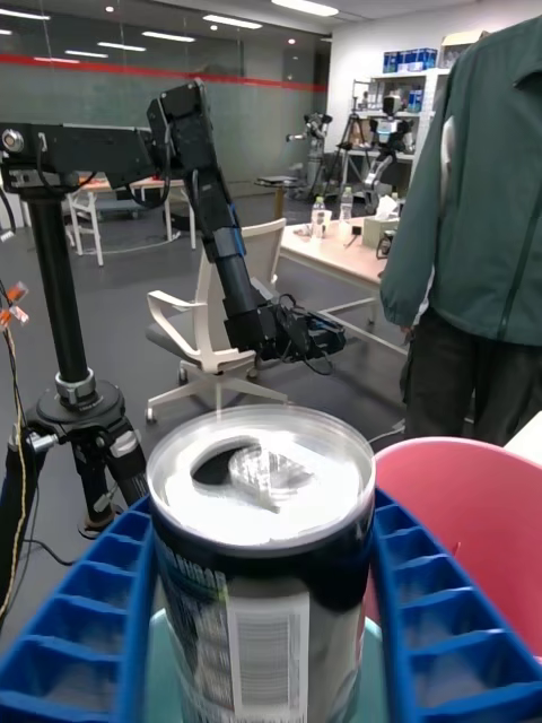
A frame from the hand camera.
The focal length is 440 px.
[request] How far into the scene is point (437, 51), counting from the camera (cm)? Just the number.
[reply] 599.2
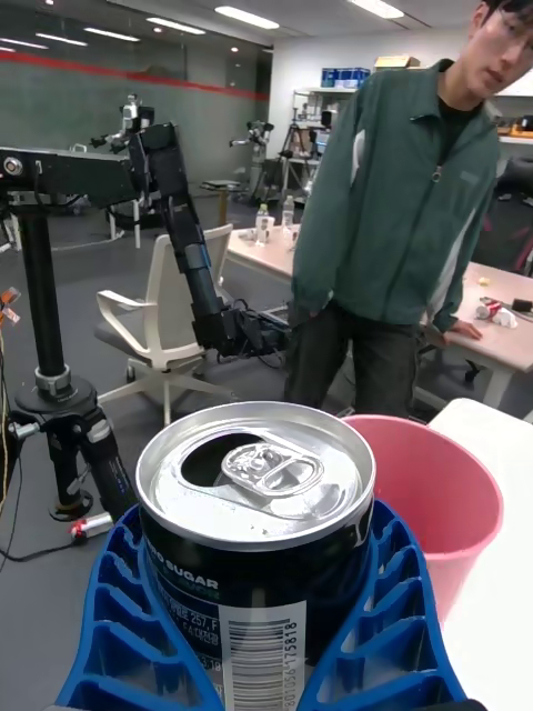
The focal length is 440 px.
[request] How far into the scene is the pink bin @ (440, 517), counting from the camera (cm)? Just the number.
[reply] 40.4
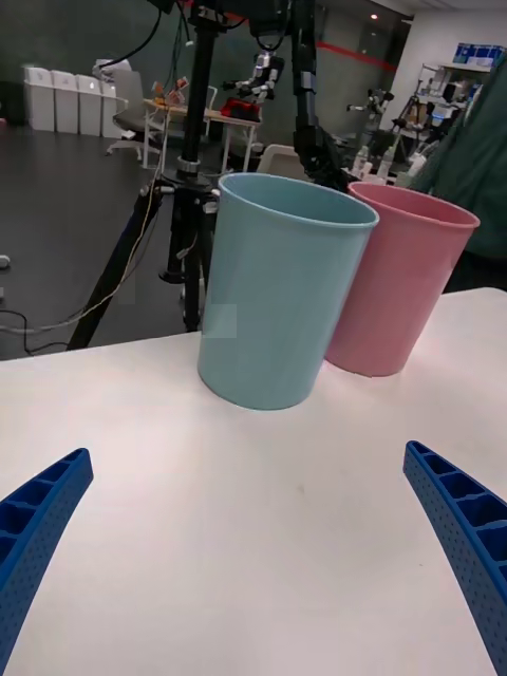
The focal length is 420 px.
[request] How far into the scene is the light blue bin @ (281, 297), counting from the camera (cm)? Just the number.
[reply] 38.9
